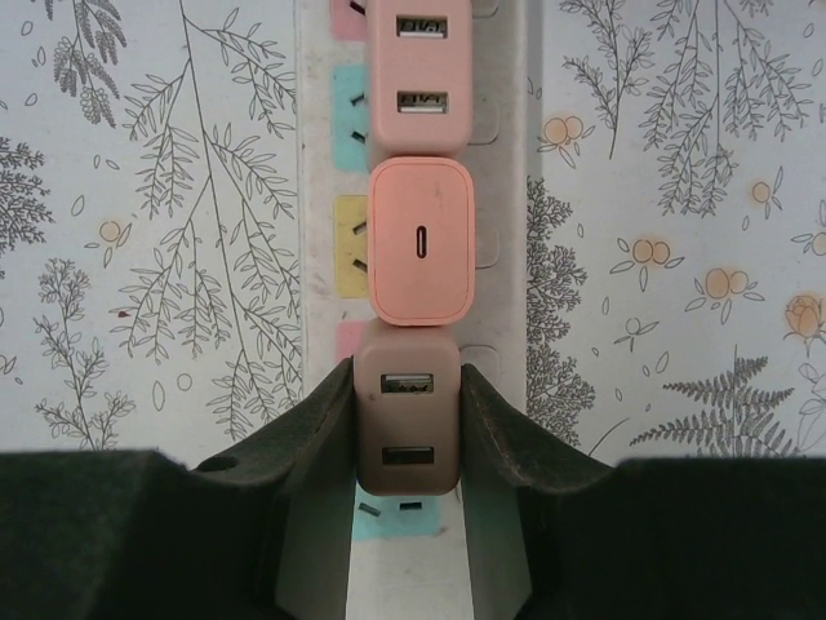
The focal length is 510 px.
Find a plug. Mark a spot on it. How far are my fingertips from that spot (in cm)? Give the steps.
Where the fingertips would meet: pixel (409, 373), depth ~ 14.9 cm
Plug: pixel (405, 367), depth ~ 12.1 cm
Ahead = object depth - fingertip depth = 12.1 - 14.9 = -2.8 cm
Right of the fingertips ~ -0.1 cm
Down from the fingertips ~ -0.5 cm
Total distance = sqrt(ahead**2 + right**2 + down**2) = sqrt((-2.8)**2 + (-0.1)**2 + (-0.5)**2) = 2.8 cm
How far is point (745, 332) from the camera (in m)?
0.219
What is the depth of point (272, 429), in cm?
9.2
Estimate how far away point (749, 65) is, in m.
0.211
